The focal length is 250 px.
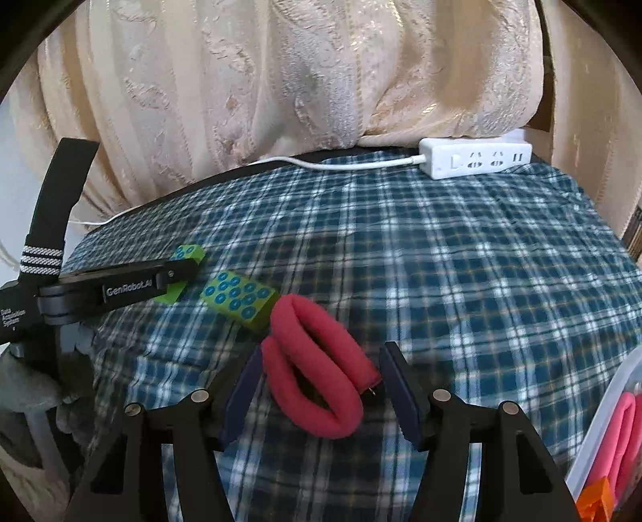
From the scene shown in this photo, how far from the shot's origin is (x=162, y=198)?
1.410 feet

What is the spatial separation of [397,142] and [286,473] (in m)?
0.356

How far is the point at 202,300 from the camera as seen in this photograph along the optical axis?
0.177 metres

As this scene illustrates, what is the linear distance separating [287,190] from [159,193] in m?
0.365

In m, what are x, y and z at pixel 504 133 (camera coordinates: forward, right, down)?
(0.207, 0.231, -0.190)

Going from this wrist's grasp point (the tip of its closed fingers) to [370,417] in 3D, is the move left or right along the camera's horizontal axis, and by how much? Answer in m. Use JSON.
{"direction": "right", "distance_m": 0.023}

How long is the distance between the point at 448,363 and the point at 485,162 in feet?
0.866

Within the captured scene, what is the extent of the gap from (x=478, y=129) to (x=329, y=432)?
315 mm

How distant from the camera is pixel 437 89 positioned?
23.4 centimetres

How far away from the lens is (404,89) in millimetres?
259

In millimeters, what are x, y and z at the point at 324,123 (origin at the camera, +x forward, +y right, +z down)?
(281, 2, -213)

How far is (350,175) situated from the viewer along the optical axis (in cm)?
28.8

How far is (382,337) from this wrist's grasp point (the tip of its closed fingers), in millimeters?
36

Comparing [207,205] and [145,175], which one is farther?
[145,175]

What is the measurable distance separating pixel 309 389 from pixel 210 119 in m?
0.415

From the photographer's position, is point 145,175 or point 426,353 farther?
point 145,175

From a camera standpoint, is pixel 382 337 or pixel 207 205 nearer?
pixel 382 337

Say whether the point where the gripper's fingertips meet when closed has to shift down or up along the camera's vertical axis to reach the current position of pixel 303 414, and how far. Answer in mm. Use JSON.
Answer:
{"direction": "down", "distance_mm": 24}

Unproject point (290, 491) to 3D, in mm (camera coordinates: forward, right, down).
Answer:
(90, -16, 104)

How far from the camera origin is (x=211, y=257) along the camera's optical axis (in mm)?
231

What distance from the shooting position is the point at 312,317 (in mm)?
131

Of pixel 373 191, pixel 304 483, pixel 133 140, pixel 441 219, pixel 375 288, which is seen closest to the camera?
pixel 304 483

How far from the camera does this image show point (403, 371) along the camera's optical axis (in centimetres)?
8.5

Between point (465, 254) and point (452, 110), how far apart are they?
0.192 m

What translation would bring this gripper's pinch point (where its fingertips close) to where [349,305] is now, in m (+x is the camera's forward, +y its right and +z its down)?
(0.031, 0.016, -0.022)

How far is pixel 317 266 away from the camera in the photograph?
19.0cm

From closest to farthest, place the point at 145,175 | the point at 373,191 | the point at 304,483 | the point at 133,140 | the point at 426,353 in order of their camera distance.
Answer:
1. the point at 304,483
2. the point at 426,353
3. the point at 373,191
4. the point at 133,140
5. the point at 145,175
